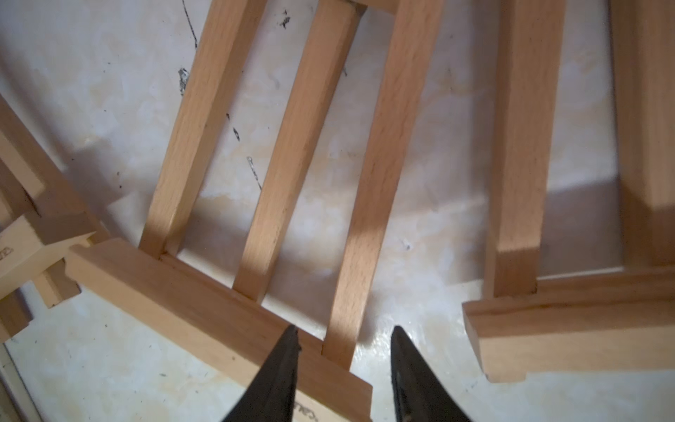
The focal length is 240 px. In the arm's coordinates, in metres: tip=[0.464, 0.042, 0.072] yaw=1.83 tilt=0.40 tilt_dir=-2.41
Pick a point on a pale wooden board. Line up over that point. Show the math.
Pale wooden board: pixel (418, 15)
Where the gripper would land: (352, 301)
Offset right in the image ≈ 0.028 m
Offset up in the image ≈ 0.127 m
Image right, in the arm's axes = (cos(yaw), sin(yaw)) = (cos(1.83), sin(1.83)) = (-0.256, 0.967)
Image up, in the arm's axes = (-sin(yaw), cos(yaw)) = (-0.967, -0.256)
Move = offset right × image right + offset up × image up = 0.028 × (-0.256, 0.967) + 0.127 × (-0.967, -0.256) = (-0.130, -0.005) m
New position = tip + move = (0.464, 0.042) + (-0.130, -0.005) = (0.334, 0.037) m
Distance to move = √((-0.130)² + (-0.005)²) = 0.130 m
Already lined up (within 0.02 m)? 0.130 ≥ 0.02, so no
